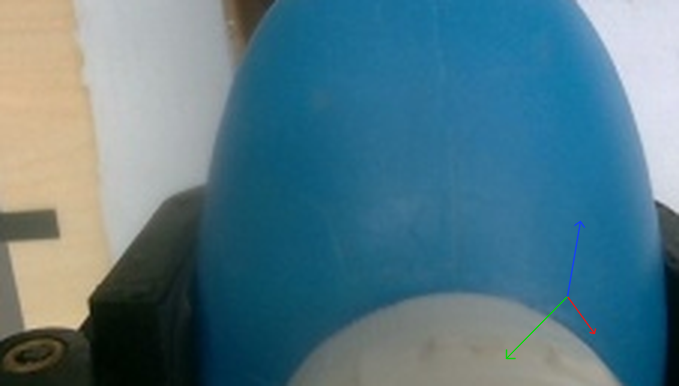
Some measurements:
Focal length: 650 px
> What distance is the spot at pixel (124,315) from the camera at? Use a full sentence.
The spot at pixel (124,315) has a depth from the camera of 72 millimeters.
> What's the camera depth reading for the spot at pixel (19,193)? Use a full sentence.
The spot at pixel (19,193) has a depth from the camera of 459 millimeters.
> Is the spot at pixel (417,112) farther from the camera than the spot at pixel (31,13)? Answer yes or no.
No.
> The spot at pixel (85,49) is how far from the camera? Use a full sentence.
Looking through the camera, the spot at pixel (85,49) is about 423 millimeters away.
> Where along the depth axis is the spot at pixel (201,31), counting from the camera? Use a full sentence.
In this image, the depth of the spot at pixel (201,31) is roughly 413 millimeters.
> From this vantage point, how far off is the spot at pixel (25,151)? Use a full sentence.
From the viewpoint of this photo, the spot at pixel (25,151) is 452 millimeters away.
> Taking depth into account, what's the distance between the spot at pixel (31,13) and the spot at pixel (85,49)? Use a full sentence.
Going straight from the spot at pixel (31,13) to the spot at pixel (85,49) covers 48 millimeters.
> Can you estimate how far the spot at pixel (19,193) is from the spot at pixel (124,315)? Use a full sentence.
In the real scene, the spot at pixel (124,315) and the spot at pixel (19,193) are separated by 437 millimeters, point to point.
